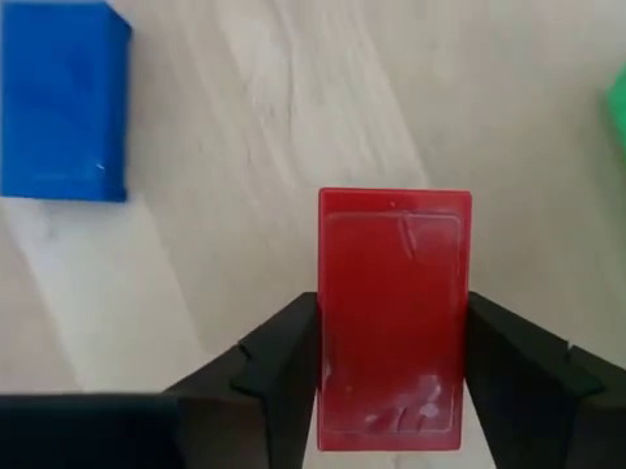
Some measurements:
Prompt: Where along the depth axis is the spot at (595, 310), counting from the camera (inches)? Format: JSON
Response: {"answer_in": 5.4}

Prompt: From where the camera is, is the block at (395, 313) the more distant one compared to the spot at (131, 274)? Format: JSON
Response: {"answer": false}

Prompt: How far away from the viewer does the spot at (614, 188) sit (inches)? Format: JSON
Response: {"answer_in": 5.4}

